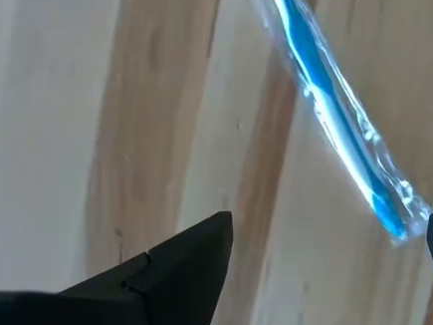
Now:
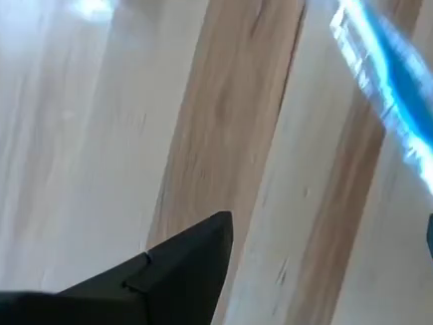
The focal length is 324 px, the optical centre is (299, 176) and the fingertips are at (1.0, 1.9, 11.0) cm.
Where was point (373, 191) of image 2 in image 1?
[294, 124]
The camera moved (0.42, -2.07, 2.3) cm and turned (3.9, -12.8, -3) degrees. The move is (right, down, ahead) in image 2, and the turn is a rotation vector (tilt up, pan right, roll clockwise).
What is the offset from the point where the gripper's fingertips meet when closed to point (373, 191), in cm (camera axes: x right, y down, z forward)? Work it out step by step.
Same point in image 1: (294, 124)
Lens distortion: small
With the camera's turn undone = (294, 124) rotated by (-3.9, 12.8, 3) degrees = (369, 147)
Parallax in y = 147 - 191 = -44 px
Pixels from centre = 147 - 176 = -29 px
Depth = (focal length * move down - pixels from centre * move ahead) / parallax = (324 * (-2.07) - (-29) * 2.3) / (-44) = (-670.68 - (-66.7)) / (-44) = -603.98 / (-44) = 13.7 cm
Right of the camera = (x - centre x) * depth / focal length = (373 - 299) * 13.7 / 324 = 3.1 cm
Down from the camera = (y - centre y) * depth / focal length = (191 - 176) * 13.7 / 324 = 0.6 cm
Offset = (right, down, depth) - fingertips = (3.1, 0.6, 13.7) - (1.0, 1.9, 11.0) = (2.1, -1.3, 2.7) cm
Between the fingers? no
